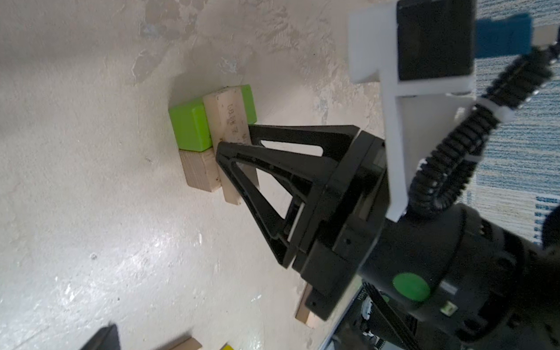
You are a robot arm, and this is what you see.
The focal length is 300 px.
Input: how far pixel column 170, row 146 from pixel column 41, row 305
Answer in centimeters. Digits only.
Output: 11.7
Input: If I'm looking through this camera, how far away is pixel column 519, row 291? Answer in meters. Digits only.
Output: 0.148
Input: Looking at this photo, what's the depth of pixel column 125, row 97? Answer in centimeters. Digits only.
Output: 17.9
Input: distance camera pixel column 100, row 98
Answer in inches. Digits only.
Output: 6.5
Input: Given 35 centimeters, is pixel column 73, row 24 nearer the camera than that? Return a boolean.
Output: true
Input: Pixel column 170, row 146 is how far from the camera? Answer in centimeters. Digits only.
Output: 21.1
